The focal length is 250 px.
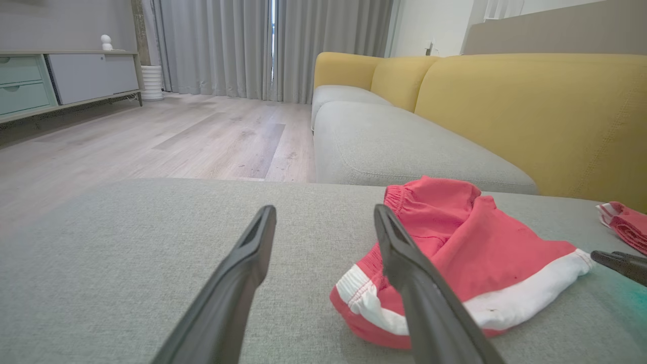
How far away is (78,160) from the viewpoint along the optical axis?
1.210m

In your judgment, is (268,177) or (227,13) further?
(227,13)

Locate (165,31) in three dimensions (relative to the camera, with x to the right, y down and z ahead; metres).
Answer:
(-1.956, -2.011, 2.961)

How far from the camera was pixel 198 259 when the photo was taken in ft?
0.738

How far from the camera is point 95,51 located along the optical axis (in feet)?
5.729

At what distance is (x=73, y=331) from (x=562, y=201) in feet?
2.287

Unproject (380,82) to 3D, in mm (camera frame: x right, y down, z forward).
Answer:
(523, -1020, 2256)

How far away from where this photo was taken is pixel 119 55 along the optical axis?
2.000 m

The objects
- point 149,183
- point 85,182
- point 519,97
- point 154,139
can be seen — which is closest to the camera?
point 149,183

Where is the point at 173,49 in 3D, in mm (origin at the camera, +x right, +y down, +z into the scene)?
(-1903, -1831, 3060)

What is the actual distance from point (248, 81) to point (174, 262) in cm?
355.3

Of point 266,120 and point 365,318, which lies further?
point 266,120

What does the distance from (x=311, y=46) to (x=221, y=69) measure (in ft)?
3.991

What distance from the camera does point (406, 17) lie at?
2.551 m

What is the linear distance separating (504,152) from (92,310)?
1039 millimetres

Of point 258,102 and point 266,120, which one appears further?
point 258,102

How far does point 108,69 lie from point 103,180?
4.838ft

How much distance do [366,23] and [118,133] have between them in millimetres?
2978

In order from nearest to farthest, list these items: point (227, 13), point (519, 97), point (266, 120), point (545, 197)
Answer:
point (545, 197) → point (519, 97) → point (266, 120) → point (227, 13)

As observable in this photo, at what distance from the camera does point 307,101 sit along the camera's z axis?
11.325 feet

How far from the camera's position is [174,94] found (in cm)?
311.5

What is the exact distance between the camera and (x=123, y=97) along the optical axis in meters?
2.518

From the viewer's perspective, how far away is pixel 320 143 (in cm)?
98.1
